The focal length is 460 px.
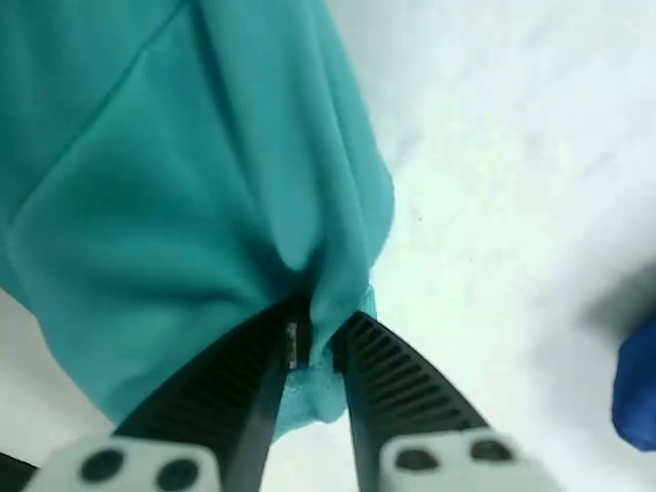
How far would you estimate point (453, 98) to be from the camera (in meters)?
0.104

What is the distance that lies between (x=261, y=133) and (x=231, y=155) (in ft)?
0.036

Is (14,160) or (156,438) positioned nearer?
(156,438)

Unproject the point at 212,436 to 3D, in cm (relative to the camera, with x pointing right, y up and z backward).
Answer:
(-2.3, -3.4, -8.3)

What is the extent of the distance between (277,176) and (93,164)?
0.153 feet

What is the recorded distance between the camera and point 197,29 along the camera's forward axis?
97mm

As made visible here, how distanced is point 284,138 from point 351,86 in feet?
0.064

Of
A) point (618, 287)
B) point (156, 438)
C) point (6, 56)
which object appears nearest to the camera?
point (156, 438)

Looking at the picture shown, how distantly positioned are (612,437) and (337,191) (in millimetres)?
145

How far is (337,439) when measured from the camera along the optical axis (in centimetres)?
19.4

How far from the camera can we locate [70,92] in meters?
0.108

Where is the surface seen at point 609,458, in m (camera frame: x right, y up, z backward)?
(0.106, -0.083, -0.181)

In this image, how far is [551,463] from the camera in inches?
7.37

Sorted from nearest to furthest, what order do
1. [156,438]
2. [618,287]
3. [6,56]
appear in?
[156,438] < [6,56] < [618,287]

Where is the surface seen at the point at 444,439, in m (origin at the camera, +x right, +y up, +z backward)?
(0.018, -0.032, -0.078)

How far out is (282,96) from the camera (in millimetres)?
102

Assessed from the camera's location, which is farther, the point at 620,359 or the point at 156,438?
the point at 620,359

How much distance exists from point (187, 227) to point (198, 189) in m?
0.013

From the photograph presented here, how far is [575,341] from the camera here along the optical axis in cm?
14.5

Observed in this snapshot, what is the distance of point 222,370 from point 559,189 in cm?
9.1

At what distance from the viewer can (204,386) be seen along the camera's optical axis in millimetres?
95

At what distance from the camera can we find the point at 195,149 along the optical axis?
114 millimetres
